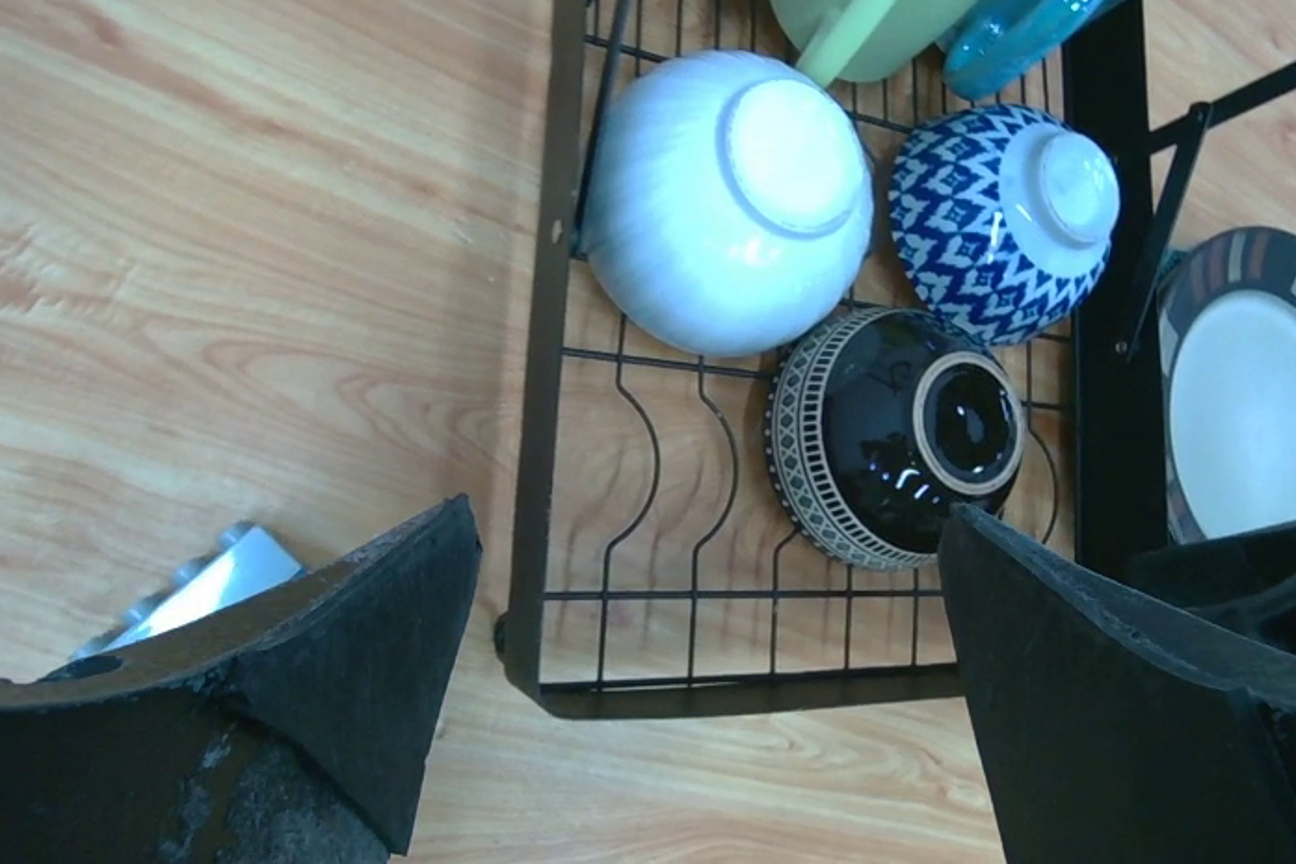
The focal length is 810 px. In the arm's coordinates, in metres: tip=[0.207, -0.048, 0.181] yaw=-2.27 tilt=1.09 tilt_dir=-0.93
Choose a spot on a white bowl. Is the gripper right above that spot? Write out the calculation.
White bowl: pixel (726, 231)
Going straight down, the gripper lands at: (523, 533)
Offset right in the picture ~ 0.047 m
Offset up in the picture ~ 0.100 m
Picture right, in the arm's axes = (cos(yaw), sin(yaw)) = (cos(-2.27), sin(-2.27)) = (-0.644, -0.765)
Picture up, in the arm's axes = (-sin(yaw), cos(yaw)) = (0.765, -0.644)
Move = offset right * picture right + offset up * picture up = 0.047 * (-0.644, -0.765) + 0.100 * (0.765, -0.644) = (0.046, -0.100) m
New position = tip + move = (0.207, -0.048) + (0.046, -0.100) = (0.253, -0.148) m
Length of the move = sqrt(0.046**2 + (-0.100)**2) = 0.110 m
Lined up (within 0.02 m)? 0.110 >= 0.02, so no
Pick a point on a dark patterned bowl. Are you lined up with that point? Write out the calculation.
Dark patterned bowl: pixel (895, 413)
Going straight down, the gripper lands at: (523, 533)
Offset right in the picture ~ 0.115 m
Offset up in the picture ~ 0.044 m
Picture right, in the arm's axes = (cos(yaw), sin(yaw)) = (cos(-2.27), sin(-2.27)) = (-0.644, -0.765)
Picture up, in the arm's axes = (-sin(yaw), cos(yaw)) = (0.765, -0.644)
Move = offset right * picture right + offset up * picture up = 0.115 * (-0.644, -0.765) + 0.044 * (0.765, -0.644) = (-0.040, -0.116) m
New position = tip + move = (0.207, -0.048) + (-0.040, -0.116) = (0.167, -0.164) m
Length of the move = sqrt((-0.040)**2 + (-0.116)**2) = 0.123 m
Lined up (within 0.02 m)? 0.123 >= 0.02, so no
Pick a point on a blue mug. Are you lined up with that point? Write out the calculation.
Blue mug: pixel (1016, 17)
Going straight down, the gripper lands at: (523, 533)
Offset right in the picture ~ 0.187 m
Offset up in the picture ~ 0.225 m
Picture right, in the arm's axes = (cos(yaw), sin(yaw)) = (cos(-2.27), sin(-2.27)) = (-0.644, -0.765)
Picture up, in the arm's axes = (-sin(yaw), cos(yaw)) = (0.765, -0.644)
Move = offset right * picture right + offset up * picture up = 0.187 * (-0.644, -0.765) + 0.225 * (0.765, -0.644) = (0.052, -0.288) m
New position = tip + move = (0.207, -0.048) + (0.052, -0.288) = (0.259, -0.336) m
Length of the move = sqrt(0.052**2 + (-0.288)**2) = 0.293 m
Lined up (within 0.02 m)? 0.293 >= 0.02, so no
